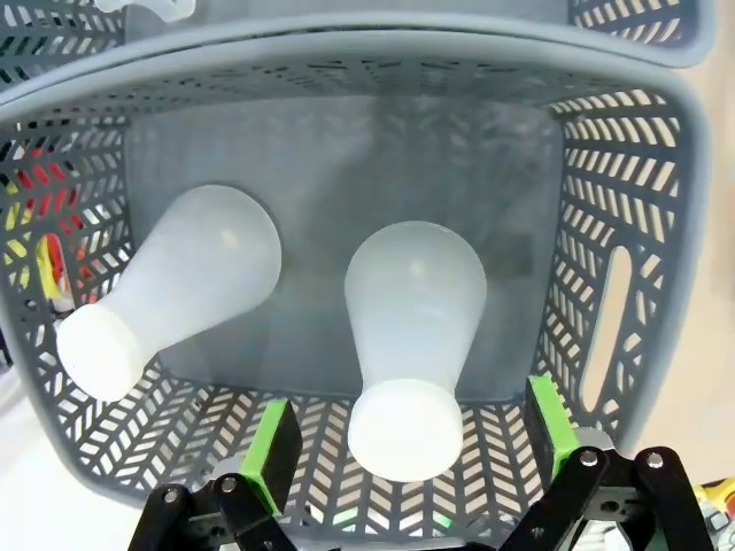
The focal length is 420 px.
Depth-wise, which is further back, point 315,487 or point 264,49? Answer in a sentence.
In terms of distance to the camera, between point 315,487 and point 264,49 the larger belongs to point 315,487.
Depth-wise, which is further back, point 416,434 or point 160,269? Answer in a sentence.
In terms of distance to the camera, between point 416,434 and point 160,269 the larger belongs to point 160,269.
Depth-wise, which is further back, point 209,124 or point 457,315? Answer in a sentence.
In terms of distance to the camera, between point 209,124 and point 457,315 the larger belongs to point 209,124.
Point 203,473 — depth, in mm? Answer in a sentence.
From where the picture was taken, point 203,473 is about 221 mm away.
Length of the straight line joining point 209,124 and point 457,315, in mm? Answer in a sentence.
A string stretched from point 209,124 to point 457,315 would measure 185 mm.
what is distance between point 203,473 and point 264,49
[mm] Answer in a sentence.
The distance separating point 203,473 and point 264,49 is roughly 228 mm.
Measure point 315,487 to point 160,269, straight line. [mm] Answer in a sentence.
Between point 315,487 and point 160,269, the distance is 146 mm.
